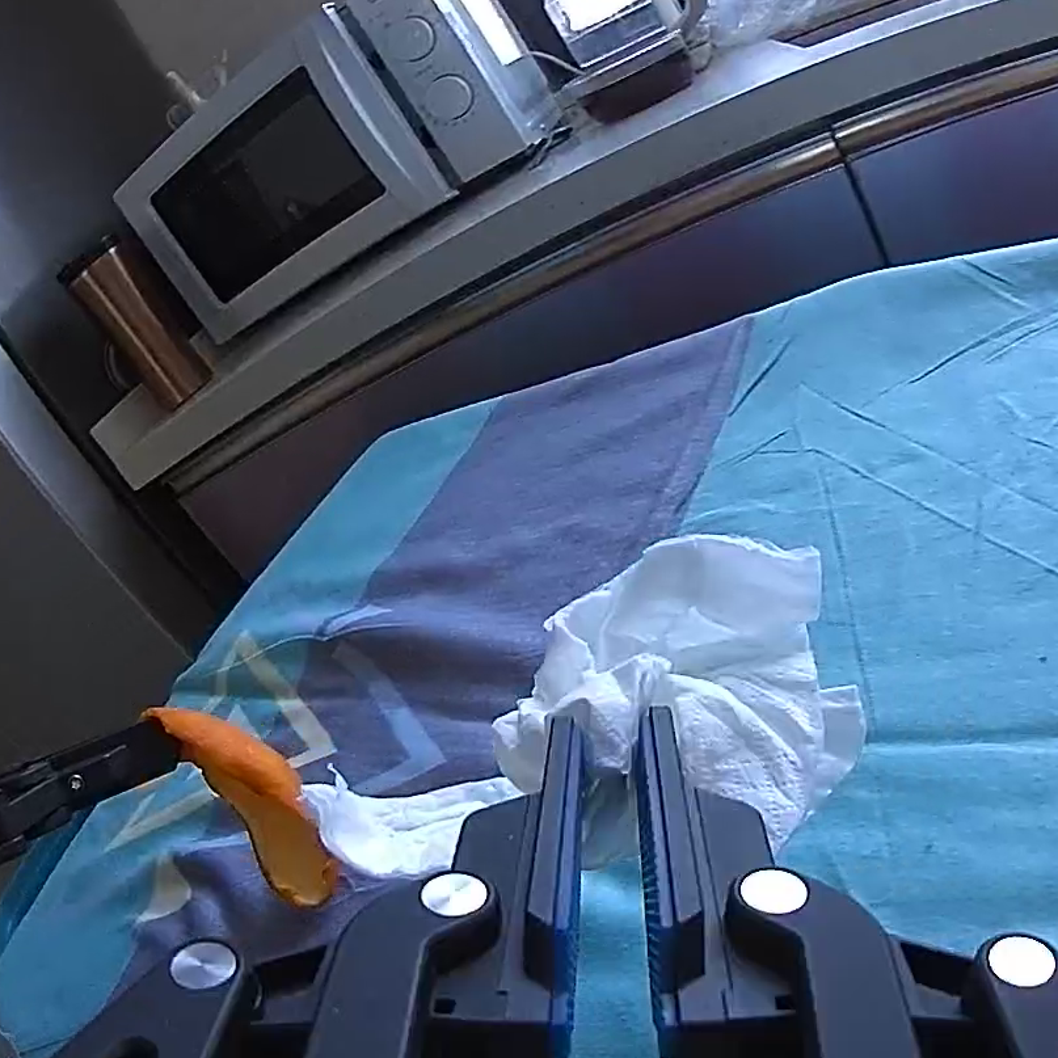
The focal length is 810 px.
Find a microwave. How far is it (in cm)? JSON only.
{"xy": [411, 88], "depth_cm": 69.5}
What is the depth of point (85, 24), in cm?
83.4
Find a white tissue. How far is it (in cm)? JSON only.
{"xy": [702, 627], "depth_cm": 15.1}
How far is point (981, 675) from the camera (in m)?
0.179
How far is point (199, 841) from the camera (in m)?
0.285
